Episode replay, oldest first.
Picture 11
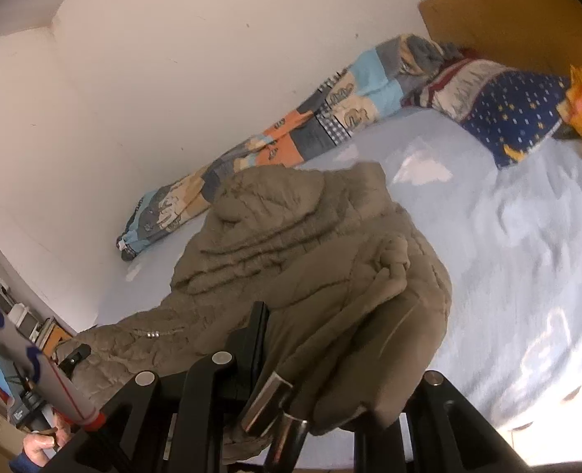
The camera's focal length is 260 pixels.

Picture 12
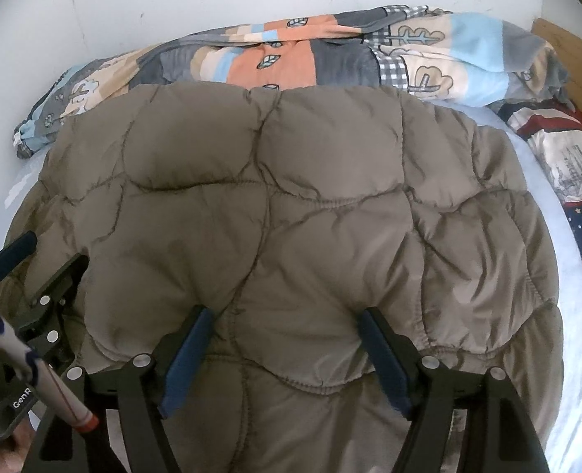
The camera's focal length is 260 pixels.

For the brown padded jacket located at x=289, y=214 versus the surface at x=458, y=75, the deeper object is the surface at x=458, y=75.
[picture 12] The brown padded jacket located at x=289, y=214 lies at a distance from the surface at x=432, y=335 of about 3.7 in.
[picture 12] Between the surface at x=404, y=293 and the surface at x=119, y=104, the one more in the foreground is the surface at x=404, y=293.
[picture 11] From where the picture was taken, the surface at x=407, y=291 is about 2.8 in away.
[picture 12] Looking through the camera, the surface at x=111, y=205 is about 5.1 in away.
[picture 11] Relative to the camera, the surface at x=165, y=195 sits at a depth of 47.5 in.
